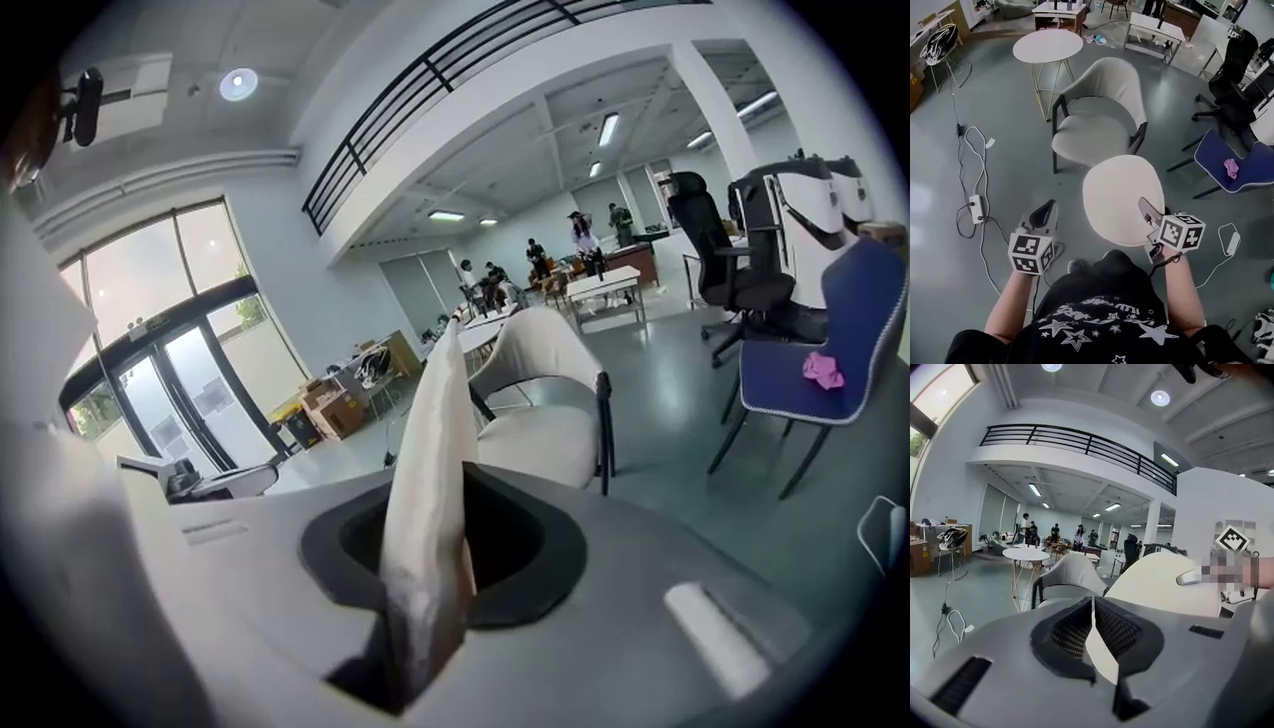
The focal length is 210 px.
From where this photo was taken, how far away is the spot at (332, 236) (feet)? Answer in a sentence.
As far as I can tell, the spot at (332, 236) is 9.5 ft from the camera.
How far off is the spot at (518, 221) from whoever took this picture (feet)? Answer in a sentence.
The depth of the spot at (518, 221) is 18.3 ft.
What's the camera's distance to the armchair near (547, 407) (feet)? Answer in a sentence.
The range from the camera to the armchair near (547, 407) is 2.5 ft.
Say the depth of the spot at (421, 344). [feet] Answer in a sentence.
Measured from the camera, the spot at (421, 344) is 16.0 ft away.
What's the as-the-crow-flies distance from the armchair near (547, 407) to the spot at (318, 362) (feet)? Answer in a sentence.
The armchair near (547, 407) and the spot at (318, 362) are 11.3 ft apart.
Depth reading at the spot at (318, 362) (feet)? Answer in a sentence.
Looking through the camera, the spot at (318, 362) is about 10.3 ft away.
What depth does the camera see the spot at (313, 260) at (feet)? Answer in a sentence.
In this image, the depth of the spot at (313, 260) is roughly 10.5 ft.
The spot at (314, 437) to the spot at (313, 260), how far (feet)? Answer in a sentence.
Between the spot at (314, 437) and the spot at (313, 260), the distance is 9.7 ft.
